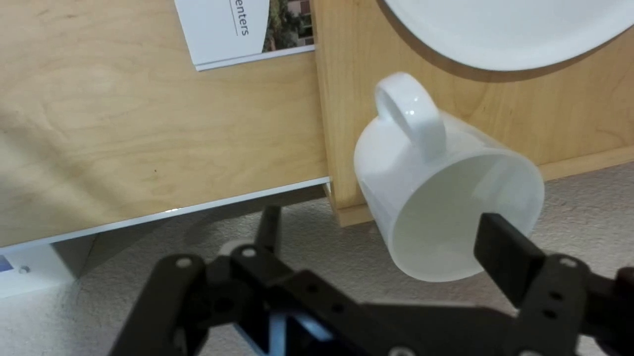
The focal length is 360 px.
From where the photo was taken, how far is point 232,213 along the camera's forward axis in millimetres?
506

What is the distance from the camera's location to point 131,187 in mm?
292

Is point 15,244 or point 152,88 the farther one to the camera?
point 15,244

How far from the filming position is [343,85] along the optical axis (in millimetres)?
251

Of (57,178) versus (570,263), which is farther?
(57,178)

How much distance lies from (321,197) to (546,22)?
1.079 feet

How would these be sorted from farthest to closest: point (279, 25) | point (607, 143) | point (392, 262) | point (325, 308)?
point (392, 262) > point (607, 143) > point (279, 25) > point (325, 308)

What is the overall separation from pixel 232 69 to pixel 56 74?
0.114 metres

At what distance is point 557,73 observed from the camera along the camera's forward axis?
0.282 m

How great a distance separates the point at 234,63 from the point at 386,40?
10.7 cm

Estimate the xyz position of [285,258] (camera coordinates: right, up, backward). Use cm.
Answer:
(-3.8, -9.4, -43.3)

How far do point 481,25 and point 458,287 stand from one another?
25.6 centimetres

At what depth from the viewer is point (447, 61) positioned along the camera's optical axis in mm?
259

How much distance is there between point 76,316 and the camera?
40.6 centimetres

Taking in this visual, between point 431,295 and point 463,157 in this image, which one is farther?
point 431,295

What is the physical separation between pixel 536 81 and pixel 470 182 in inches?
4.86

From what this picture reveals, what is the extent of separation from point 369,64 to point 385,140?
6.0 centimetres

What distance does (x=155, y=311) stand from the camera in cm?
8.7

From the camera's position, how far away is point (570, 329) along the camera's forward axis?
3.19 inches

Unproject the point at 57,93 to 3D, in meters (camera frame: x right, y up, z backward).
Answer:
(-0.176, 0.059, -0.247)

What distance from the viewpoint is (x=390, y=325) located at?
85 mm

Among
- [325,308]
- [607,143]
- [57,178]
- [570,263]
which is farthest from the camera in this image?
[607,143]

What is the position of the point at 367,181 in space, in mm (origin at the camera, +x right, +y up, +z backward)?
(32, -1, -235)
